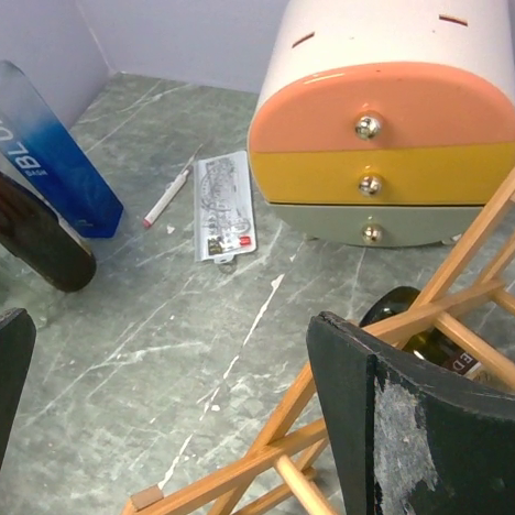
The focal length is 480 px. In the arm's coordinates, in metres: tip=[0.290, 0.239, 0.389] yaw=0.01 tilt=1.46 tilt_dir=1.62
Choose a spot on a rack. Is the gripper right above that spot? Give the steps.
Rack: pixel (284, 450)
Going straight down, the gripper lands at: (287, 459)
Gap right in the image ≈ -0.001 m
Gap up in the image ≈ 0.005 m
Image right, in the arm's axes = (cos(yaw), sin(yaw)) = (cos(0.01), sin(0.01)) = (1.000, 0.010)
Image up, in the arm's axes = (-sin(yaw), cos(yaw)) = (-0.010, 1.000)
Move = gap right * image right + gap up * image up = -0.001 * (1.000, 0.010) + 0.005 * (-0.010, 1.000) = (-0.001, 0.005) m
New position = tip + move = (0.290, 0.239) + (-0.001, 0.005) = (0.289, 0.244) m
Distance to move = sqrt((-0.001)^2 + 0.005^2) = 0.005 m
Lined up (within 0.02 m)? 0.005 < 0.02, so yes
